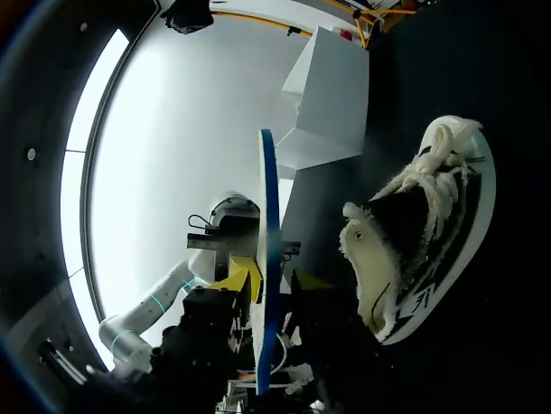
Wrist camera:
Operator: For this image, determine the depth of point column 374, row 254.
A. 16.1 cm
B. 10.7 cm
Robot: A. 16.1 cm
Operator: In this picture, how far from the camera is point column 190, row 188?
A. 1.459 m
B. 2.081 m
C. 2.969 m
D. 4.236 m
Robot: A. 1.459 m
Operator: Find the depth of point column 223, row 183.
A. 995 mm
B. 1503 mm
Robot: B. 1503 mm
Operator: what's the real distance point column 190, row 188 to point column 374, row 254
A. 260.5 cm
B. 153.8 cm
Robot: B. 153.8 cm
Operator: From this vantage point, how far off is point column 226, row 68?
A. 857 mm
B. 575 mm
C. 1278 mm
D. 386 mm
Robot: C. 1278 mm
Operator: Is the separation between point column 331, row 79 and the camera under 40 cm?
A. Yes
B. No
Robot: A. Yes
